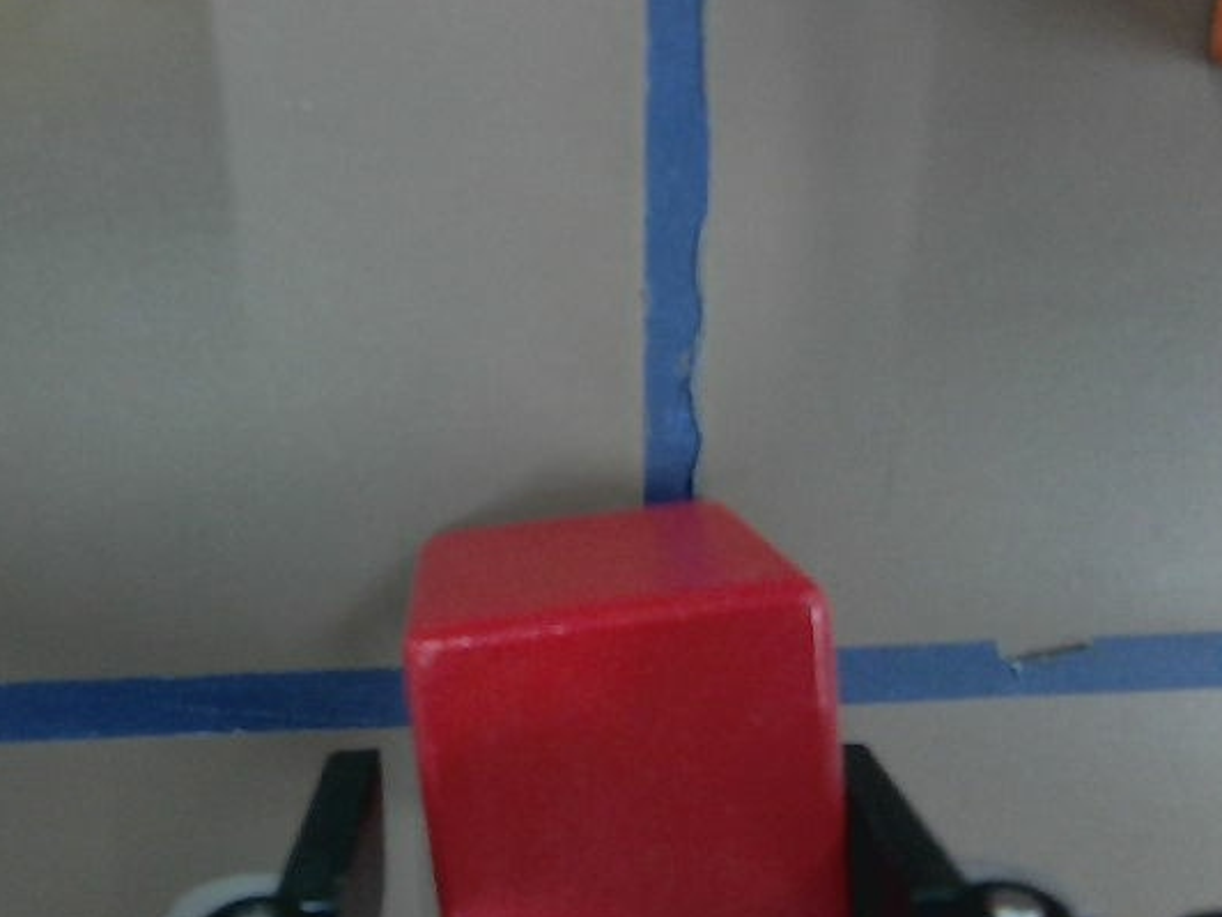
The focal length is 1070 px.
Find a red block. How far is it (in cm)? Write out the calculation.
Location: (625, 676)
Endpoints: (418, 759), (835, 728)
Apparent size = sqrt((835 - 418)^2 + (759 - 728)^2) = 418 px
Physical size: about 4.9 cm
Depth = focal length * physical size / apparent size = 1070 * 4.9 / 418 = 12.5 cm
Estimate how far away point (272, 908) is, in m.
0.12
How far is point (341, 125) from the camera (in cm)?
15.9
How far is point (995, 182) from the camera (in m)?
0.17
